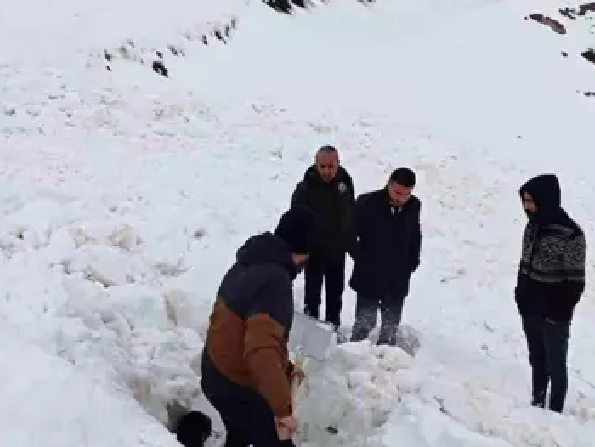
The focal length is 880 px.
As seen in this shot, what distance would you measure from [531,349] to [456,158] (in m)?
7.72

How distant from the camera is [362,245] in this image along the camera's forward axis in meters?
6.82

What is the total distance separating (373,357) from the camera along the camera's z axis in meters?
6.03

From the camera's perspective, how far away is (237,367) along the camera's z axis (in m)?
4.31

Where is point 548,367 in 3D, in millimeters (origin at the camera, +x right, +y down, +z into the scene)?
(1823, 1052, 6308)

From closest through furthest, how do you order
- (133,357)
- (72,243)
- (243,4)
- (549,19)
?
(133,357)
(72,243)
(243,4)
(549,19)

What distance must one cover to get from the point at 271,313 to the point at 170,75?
10791 mm

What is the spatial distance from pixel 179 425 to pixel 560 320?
2.76 metres

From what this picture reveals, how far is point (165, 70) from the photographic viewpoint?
47.6ft

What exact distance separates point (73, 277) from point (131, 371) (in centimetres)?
110

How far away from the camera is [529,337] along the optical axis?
6.39 meters

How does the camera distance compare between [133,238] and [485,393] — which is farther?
[133,238]

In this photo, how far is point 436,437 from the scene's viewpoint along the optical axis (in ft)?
17.0

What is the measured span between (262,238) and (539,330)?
2.85 meters

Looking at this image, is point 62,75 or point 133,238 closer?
point 133,238

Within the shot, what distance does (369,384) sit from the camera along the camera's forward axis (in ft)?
18.9

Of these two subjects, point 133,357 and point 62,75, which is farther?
point 62,75

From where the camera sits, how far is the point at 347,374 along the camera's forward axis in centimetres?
582

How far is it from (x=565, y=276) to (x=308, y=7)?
19.8 m

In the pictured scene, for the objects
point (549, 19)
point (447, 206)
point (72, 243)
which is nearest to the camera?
point (72, 243)

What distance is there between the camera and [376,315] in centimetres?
708

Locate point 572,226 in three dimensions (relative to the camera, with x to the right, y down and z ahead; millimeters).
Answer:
(1898, 24, 6002)

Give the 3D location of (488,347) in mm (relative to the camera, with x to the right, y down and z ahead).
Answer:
(1686, 1095, 7664)
